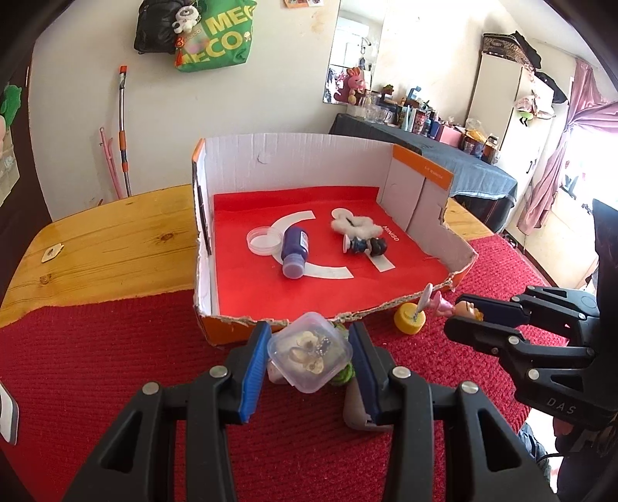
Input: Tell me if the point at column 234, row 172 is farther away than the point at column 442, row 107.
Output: no
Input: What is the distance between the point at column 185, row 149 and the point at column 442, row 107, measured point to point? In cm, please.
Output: 171 centimetres
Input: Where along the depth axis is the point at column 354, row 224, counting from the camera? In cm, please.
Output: 31 centimetres
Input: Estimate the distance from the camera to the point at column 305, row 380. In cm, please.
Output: 10 centimetres
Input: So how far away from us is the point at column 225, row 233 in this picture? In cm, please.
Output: 27 centimetres
